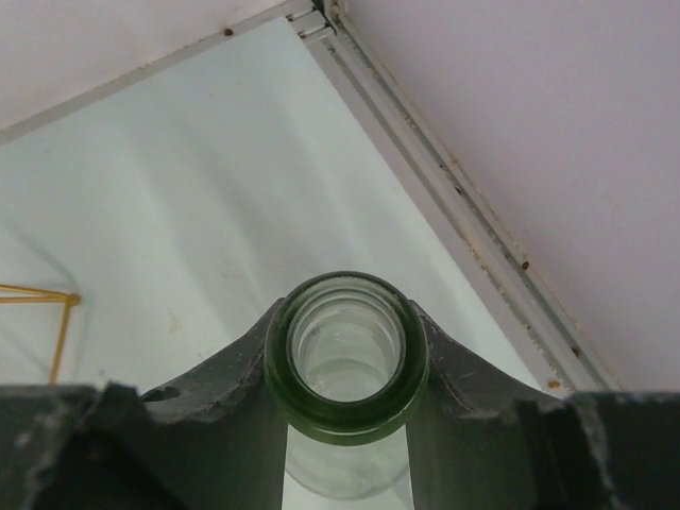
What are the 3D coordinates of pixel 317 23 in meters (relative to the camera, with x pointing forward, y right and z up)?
(0.547, -0.027, 0.277)

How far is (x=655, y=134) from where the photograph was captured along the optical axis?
10.58 inches

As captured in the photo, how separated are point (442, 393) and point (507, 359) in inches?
13.97

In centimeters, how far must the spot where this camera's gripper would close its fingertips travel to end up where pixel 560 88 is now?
26.7

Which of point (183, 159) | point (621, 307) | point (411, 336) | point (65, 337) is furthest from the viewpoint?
point (183, 159)

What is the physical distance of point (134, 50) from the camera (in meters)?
0.50

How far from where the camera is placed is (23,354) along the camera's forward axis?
41.3 centimetres

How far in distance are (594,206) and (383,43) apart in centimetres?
30.3

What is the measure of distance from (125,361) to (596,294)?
0.42 meters

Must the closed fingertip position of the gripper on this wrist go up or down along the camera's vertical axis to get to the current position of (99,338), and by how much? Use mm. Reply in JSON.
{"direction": "down", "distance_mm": 57}

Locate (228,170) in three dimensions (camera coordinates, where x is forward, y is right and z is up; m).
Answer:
(0.467, -0.113, 0.086)

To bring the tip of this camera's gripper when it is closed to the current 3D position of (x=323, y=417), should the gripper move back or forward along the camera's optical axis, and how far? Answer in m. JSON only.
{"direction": "back", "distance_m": 0.052}

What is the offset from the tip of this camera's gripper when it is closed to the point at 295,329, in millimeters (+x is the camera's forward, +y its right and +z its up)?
(-40, -13, 0)

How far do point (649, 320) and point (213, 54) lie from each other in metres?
0.50

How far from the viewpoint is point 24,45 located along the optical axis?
439 millimetres

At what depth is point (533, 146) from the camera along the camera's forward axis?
375 millimetres

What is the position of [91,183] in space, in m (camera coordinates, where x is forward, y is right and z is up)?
(0.466, -0.251, 0.073)

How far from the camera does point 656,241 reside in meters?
0.31

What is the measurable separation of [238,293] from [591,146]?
31.3 centimetres

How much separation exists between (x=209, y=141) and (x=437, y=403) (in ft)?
1.48

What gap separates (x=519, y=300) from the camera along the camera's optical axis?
0.44 meters

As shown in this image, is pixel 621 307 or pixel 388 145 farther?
pixel 388 145

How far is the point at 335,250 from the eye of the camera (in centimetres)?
43.6

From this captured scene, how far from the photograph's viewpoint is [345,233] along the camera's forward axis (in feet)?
1.45

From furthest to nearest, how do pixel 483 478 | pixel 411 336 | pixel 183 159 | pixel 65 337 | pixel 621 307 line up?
pixel 183 159 → pixel 65 337 → pixel 621 307 → pixel 411 336 → pixel 483 478

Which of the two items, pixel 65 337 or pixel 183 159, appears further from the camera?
pixel 183 159

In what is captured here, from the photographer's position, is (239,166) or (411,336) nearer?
(411,336)
